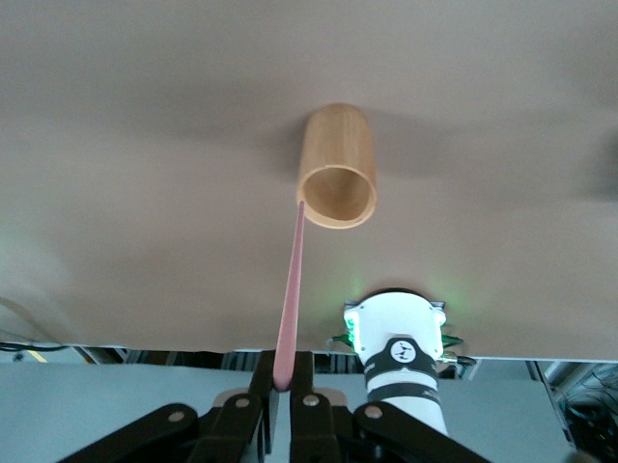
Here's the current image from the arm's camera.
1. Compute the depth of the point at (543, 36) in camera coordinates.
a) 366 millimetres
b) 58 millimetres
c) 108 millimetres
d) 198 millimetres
a
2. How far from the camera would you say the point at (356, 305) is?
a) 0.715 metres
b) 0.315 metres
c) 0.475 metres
a
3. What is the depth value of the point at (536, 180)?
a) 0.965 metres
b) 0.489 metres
b
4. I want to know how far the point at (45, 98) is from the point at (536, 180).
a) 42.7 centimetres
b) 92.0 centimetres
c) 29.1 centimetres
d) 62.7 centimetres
d
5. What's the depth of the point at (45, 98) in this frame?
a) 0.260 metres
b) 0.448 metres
b
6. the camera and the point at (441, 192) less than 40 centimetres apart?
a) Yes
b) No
b
